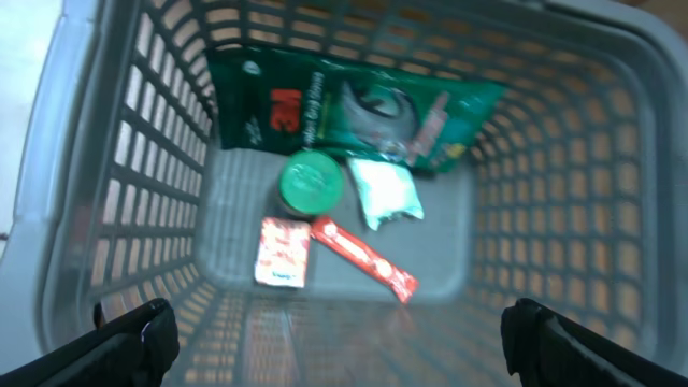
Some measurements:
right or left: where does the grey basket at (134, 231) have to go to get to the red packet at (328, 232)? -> right
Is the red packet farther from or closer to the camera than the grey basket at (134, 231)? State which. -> farther
